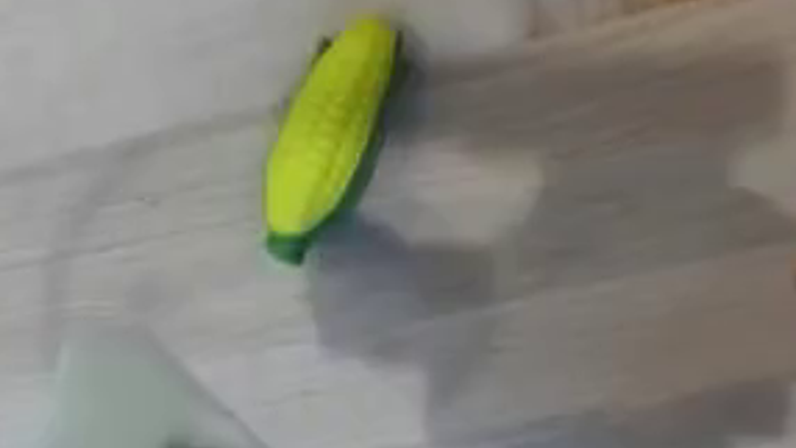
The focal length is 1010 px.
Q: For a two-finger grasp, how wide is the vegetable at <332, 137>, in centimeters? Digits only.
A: 4
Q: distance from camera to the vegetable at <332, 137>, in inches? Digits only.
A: 14
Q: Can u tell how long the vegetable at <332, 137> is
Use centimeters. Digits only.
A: 9
